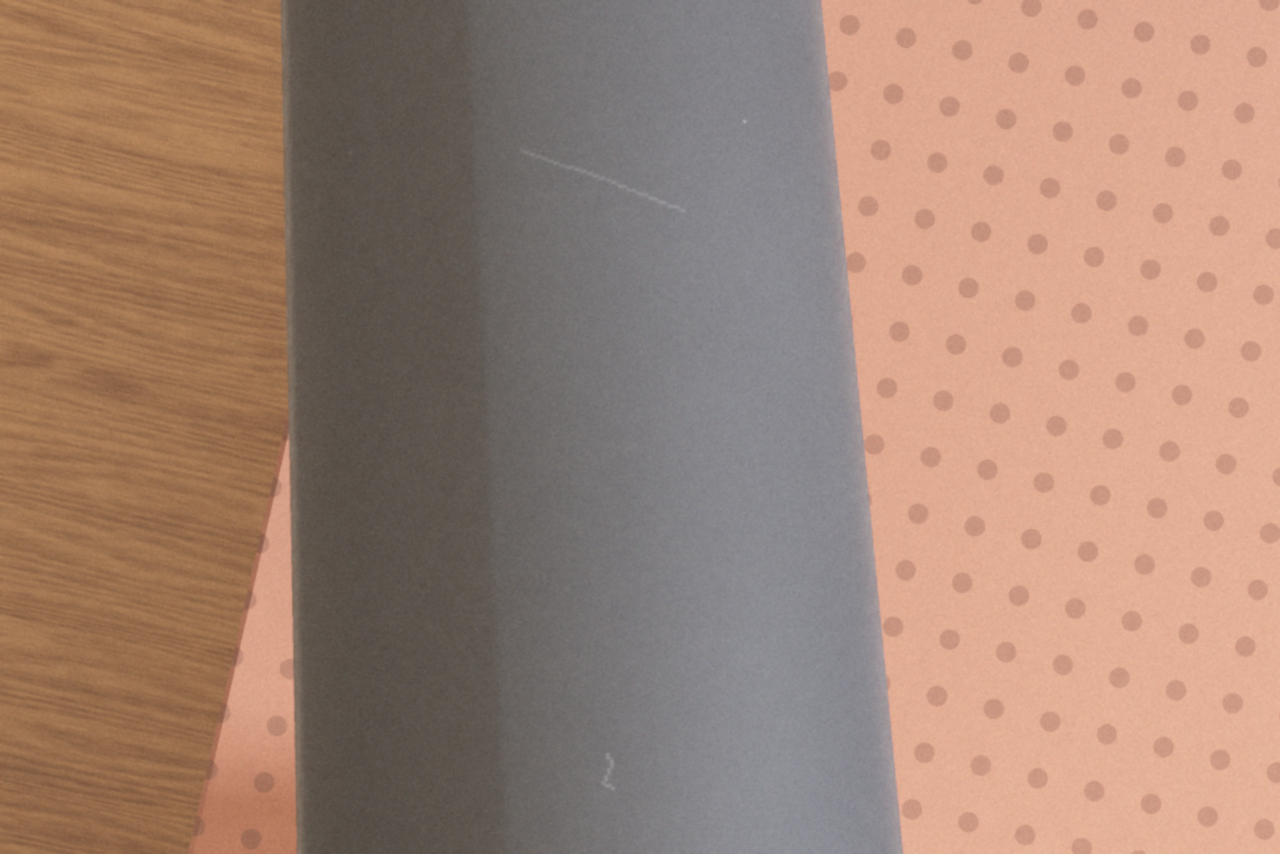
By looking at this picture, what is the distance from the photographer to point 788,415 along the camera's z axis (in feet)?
1.333

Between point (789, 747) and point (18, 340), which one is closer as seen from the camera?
point (789, 747)

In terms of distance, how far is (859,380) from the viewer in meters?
1.077

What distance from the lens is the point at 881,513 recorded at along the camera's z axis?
3.531 ft

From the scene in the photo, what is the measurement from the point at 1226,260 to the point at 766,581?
71.3 cm

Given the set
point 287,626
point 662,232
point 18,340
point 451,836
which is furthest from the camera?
point 18,340

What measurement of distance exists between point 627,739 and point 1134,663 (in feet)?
2.358

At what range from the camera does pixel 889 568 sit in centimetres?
107.6

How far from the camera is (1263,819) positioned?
1073 mm

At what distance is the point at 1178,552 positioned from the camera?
42.34 inches

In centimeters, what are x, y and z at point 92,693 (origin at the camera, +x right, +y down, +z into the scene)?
(-29.5, 14.3, 172.5)

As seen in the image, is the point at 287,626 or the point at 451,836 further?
the point at 287,626

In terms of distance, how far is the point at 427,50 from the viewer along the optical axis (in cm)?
41.8

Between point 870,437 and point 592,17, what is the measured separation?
0.669m

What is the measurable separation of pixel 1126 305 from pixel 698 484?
0.703 metres

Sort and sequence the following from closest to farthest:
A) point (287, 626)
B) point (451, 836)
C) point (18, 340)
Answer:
point (451, 836)
point (287, 626)
point (18, 340)

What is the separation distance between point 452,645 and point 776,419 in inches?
2.03

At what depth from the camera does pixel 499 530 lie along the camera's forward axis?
388 millimetres

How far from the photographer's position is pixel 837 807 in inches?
15.29

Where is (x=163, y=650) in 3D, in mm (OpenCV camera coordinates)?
(-256, 120, 1725)

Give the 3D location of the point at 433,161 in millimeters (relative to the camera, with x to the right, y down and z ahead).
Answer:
(-27, -34, 412)

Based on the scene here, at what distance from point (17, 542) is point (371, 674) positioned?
1370 mm
